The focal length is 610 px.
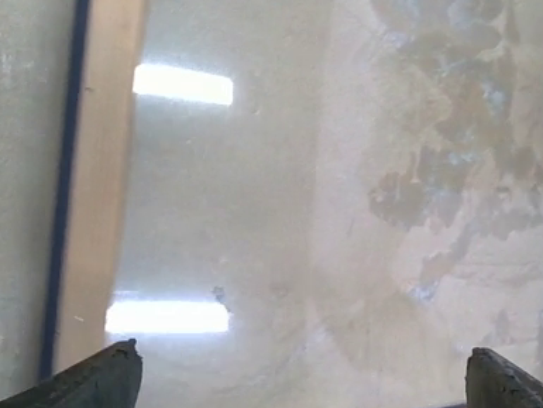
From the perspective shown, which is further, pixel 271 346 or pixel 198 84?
pixel 271 346

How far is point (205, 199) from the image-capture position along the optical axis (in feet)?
0.734

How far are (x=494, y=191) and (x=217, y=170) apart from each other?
6.26 inches

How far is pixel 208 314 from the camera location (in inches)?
9.13

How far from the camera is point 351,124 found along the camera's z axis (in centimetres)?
25.1

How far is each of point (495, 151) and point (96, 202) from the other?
19.9 cm

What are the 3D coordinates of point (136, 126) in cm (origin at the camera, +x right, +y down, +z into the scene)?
(-4.3, -2.5, 20.7)

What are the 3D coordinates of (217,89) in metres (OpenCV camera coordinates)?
(-0.018, -0.039, 0.219)

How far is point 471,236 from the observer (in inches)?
11.95

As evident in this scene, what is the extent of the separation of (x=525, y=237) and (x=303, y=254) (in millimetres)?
151

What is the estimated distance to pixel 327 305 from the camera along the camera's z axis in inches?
10.32

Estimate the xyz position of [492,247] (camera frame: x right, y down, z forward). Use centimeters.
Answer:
(11.9, 2.3, 31.5)

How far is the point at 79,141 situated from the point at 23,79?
23mm

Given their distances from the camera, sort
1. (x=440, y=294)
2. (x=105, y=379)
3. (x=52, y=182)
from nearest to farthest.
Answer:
(x=105, y=379) → (x=52, y=182) → (x=440, y=294)

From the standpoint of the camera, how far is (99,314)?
0.210 metres

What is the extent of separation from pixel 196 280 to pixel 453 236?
13.8 cm

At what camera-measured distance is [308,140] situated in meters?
0.242

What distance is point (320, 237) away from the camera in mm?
253

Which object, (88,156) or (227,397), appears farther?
(227,397)

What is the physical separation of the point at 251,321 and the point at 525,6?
203 millimetres

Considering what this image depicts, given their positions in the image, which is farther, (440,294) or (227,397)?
(440,294)

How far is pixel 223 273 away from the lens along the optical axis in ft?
0.762

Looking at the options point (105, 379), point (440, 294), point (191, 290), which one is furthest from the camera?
point (440, 294)
